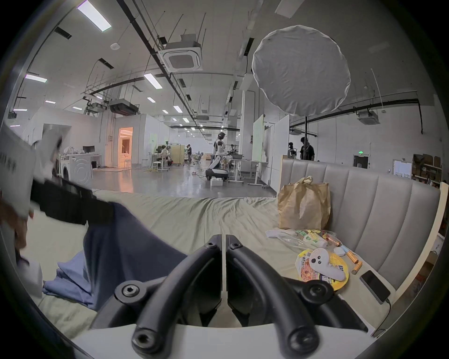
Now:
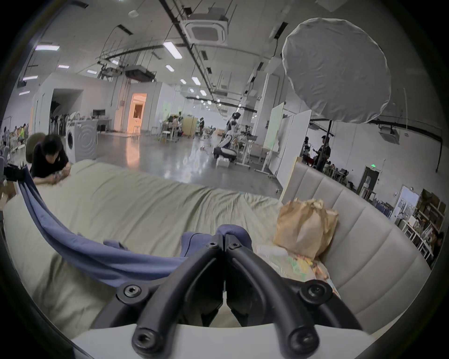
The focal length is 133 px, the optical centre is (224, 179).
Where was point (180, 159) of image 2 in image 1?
[173, 188]
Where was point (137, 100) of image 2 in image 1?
[123, 134]
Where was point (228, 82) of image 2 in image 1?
[208, 106]
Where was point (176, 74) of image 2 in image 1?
[158, 105]
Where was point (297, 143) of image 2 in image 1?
[282, 149]
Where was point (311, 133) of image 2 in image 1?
[294, 138]
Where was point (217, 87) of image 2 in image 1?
[198, 112]
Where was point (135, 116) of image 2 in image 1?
[123, 151]
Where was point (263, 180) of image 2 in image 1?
[258, 191]
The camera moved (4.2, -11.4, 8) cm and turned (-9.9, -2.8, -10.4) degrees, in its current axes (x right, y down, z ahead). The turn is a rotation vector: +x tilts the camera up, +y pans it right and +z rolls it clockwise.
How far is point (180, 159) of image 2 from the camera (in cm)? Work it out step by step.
Same point in image 1: (173, 188)
Lens distortion: small
Corrected for the turn = (173, 188) rotated by (9.9, 2.8, 10.4) degrees = (181, 156)
Shift in y = 156 - 159 = -3 px, too small to triangulate
Estimated depth ≈ 332.0 cm
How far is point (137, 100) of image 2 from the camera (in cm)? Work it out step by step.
Same point in image 1: (123, 134)
Lens distortion: too large to triangulate
Estimated depth ≈ 523.5 cm
